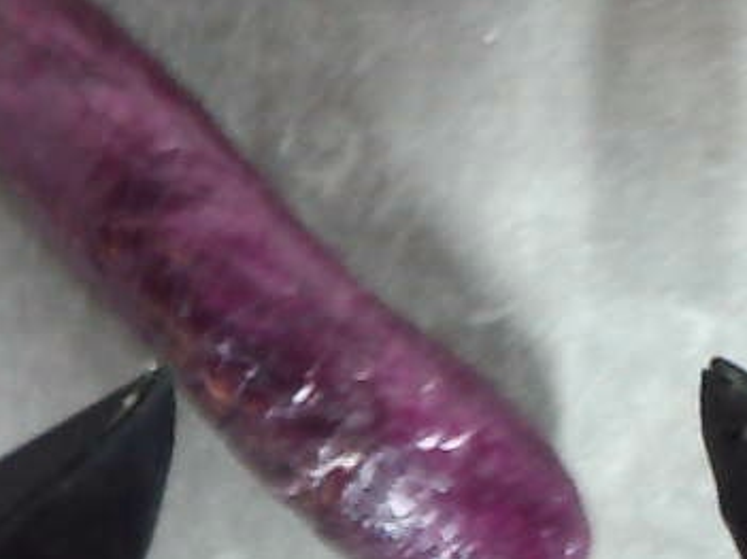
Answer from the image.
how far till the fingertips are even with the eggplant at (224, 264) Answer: ~2.1 centimetres
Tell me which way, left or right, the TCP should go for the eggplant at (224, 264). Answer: left
